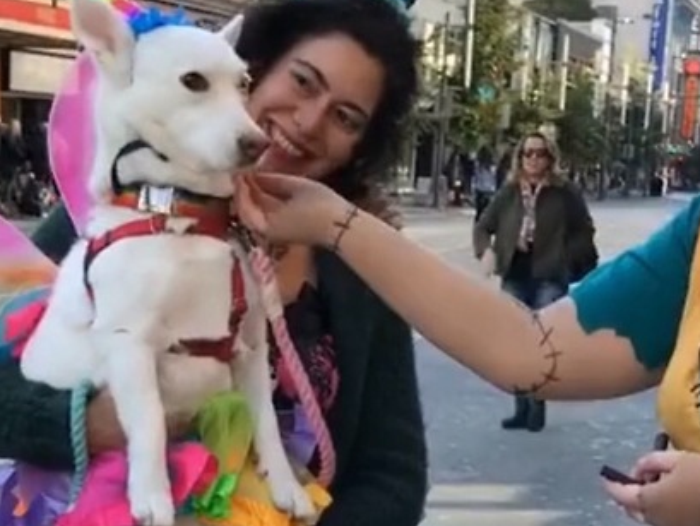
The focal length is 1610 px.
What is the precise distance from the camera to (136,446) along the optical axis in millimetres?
2217

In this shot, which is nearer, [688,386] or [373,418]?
[688,386]

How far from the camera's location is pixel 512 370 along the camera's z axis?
7.01 feet

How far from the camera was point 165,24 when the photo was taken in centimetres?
245

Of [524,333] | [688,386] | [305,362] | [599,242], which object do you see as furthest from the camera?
[599,242]

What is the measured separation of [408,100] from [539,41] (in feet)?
250

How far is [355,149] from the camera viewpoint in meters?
2.77

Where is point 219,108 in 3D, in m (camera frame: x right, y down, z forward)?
(-0.19, -0.23, 2.38)

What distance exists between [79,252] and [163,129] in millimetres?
219

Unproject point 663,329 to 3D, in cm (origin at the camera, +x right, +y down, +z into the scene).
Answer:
(40, 9, 205)

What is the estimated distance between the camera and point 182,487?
222 centimetres

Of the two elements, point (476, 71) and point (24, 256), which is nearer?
point (24, 256)

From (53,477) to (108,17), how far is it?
2.24 feet

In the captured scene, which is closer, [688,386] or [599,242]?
[688,386]

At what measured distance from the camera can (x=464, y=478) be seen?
8.17m

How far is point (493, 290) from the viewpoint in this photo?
2193 millimetres

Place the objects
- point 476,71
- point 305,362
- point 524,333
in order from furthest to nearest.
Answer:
1. point 476,71
2. point 305,362
3. point 524,333

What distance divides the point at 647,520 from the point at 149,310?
32.3 inches

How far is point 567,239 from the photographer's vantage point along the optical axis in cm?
1069

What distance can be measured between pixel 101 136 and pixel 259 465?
54 cm

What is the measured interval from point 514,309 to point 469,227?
104ft

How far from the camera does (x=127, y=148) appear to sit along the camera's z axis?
237cm

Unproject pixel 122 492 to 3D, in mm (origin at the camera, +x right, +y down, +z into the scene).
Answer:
(-314, 317, 2221)
